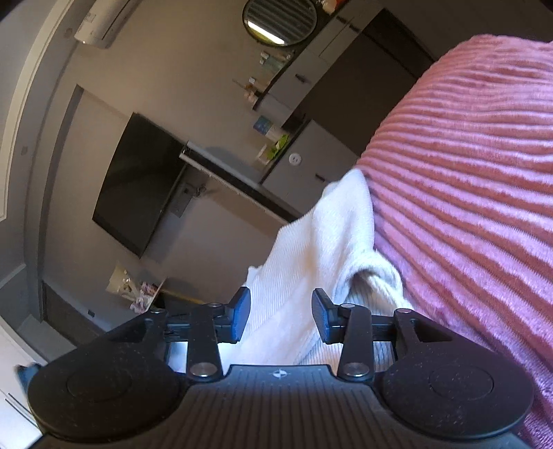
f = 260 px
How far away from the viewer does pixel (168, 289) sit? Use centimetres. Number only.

199

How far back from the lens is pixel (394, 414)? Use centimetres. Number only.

4

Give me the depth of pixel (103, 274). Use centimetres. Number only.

201

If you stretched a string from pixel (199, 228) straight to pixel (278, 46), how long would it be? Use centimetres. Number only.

135

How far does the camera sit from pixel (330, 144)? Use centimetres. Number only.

113

